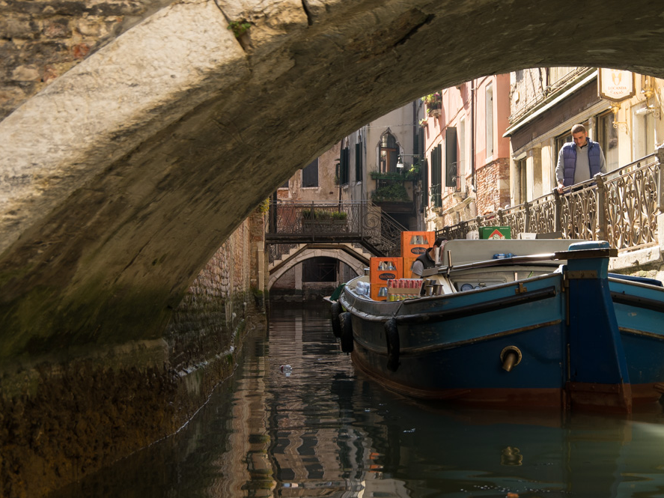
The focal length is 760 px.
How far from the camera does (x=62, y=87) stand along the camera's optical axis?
8.85ft

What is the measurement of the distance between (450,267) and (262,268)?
1606 cm

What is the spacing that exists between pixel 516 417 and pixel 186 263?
3089 millimetres

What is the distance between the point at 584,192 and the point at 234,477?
725 centimetres

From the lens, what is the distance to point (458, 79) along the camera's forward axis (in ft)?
15.7

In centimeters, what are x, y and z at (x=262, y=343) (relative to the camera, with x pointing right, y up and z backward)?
(-137, -186, -1509)

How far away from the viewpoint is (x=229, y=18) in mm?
2688

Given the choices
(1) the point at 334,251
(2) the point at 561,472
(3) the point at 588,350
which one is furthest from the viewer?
(1) the point at 334,251

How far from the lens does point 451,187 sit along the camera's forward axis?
24146 millimetres

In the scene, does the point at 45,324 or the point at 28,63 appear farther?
the point at 45,324

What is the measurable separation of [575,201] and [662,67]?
589 cm

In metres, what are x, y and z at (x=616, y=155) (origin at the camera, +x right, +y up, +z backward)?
(4.75, 1.56, -12.71)

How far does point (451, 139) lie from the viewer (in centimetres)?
2415

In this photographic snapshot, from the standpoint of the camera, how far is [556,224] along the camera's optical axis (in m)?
11.3

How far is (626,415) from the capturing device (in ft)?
20.7

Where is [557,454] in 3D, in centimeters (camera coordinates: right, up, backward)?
(146, -133, -494)

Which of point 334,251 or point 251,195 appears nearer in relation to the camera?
point 251,195

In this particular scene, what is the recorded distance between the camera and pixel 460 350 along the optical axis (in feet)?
22.8

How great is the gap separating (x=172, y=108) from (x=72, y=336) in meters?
1.89

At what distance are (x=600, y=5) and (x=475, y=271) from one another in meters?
4.67

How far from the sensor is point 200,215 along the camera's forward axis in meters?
4.36

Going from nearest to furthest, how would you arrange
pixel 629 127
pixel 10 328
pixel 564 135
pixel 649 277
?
pixel 10 328, pixel 649 277, pixel 629 127, pixel 564 135

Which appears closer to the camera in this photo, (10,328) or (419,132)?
(10,328)
